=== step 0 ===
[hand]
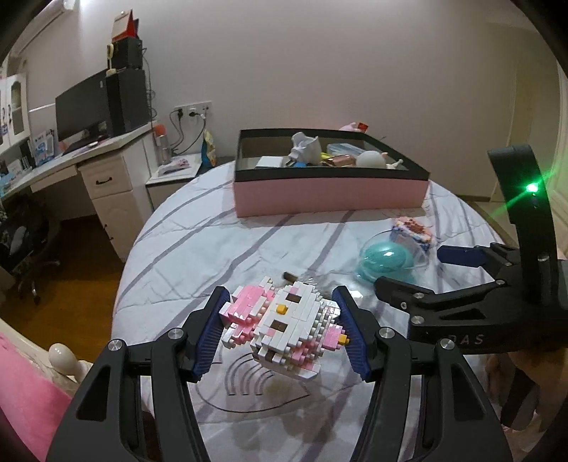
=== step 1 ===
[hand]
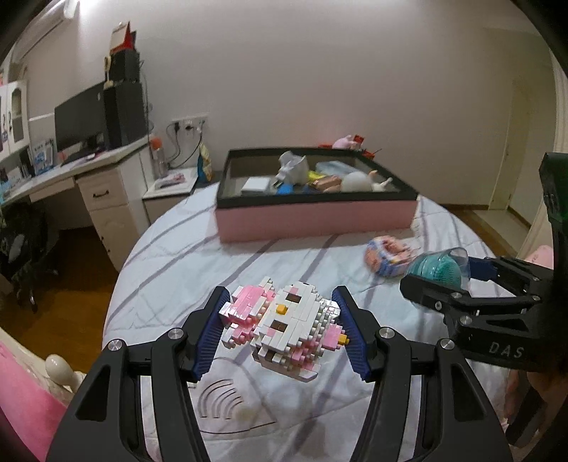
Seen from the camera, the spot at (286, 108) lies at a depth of 123.1 centimetres.
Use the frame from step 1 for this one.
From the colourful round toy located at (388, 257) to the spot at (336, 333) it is 15.4 centimetres.
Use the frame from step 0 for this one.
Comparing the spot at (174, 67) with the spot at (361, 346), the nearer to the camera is the spot at (361, 346).
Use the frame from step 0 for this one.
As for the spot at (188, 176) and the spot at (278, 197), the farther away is the spot at (188, 176).
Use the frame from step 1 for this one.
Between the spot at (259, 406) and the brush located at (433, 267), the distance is 15.2 centimetres.
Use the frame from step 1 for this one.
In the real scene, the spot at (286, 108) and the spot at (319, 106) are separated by 22.7 centimetres, point to point.
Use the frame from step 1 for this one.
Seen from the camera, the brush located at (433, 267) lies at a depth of 12.5 centimetres.
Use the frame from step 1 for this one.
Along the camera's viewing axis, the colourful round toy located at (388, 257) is 20.8 centimetres out.
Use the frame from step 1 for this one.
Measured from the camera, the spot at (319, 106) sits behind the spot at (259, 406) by 113.8 centimetres.
